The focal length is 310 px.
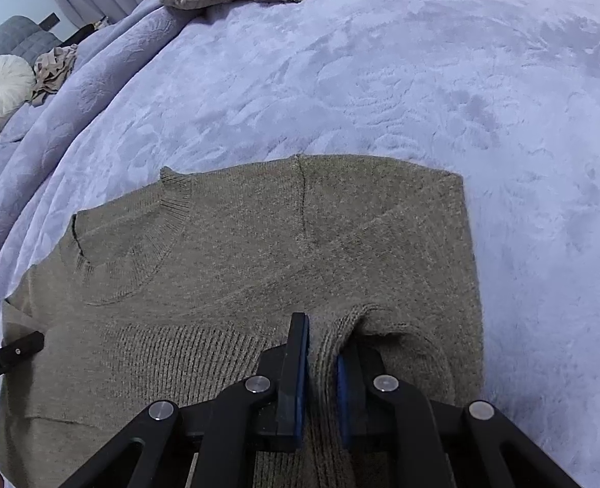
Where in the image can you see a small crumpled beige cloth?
[53, 68]

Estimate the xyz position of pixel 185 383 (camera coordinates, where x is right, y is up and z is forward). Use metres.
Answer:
(-0.056, -0.067, 0.135)

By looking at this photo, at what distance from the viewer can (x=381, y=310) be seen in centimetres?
11.5

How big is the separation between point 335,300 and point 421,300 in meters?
0.036

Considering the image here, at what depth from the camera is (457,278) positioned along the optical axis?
4.44 inches

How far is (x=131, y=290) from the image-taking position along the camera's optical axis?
7.50 inches

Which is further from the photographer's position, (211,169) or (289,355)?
(211,169)

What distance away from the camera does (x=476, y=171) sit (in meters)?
0.137

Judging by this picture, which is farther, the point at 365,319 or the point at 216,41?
the point at 216,41

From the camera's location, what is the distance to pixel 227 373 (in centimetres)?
13.0

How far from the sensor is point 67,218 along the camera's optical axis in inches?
11.08

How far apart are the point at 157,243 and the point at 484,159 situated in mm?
206

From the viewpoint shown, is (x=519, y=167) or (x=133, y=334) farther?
(x=133, y=334)

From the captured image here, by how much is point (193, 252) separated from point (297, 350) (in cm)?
11.3

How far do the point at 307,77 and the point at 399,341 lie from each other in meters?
0.188

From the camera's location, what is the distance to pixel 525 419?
0.286ft

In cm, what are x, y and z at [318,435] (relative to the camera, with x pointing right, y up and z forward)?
(0.5, -6.3, 8.9)

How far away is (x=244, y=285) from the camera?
0.155 metres
